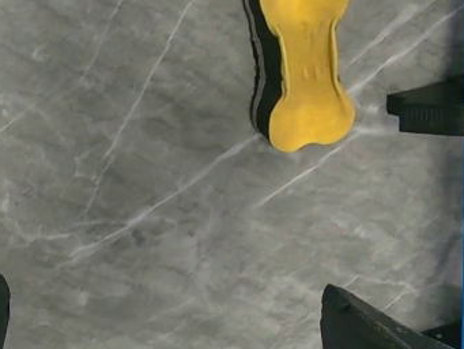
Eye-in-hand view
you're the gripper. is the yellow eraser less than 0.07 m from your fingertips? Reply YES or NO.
NO
